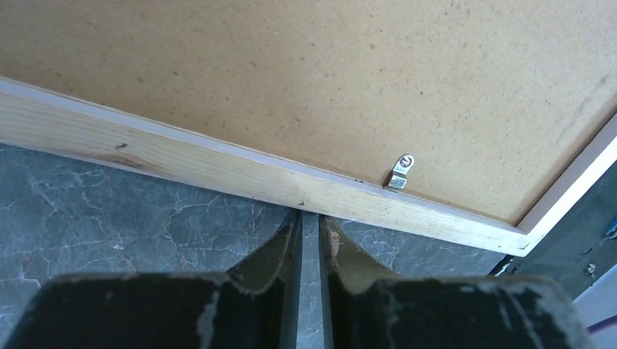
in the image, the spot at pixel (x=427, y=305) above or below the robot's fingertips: below
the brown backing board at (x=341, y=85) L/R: right
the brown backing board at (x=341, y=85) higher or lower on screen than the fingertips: higher
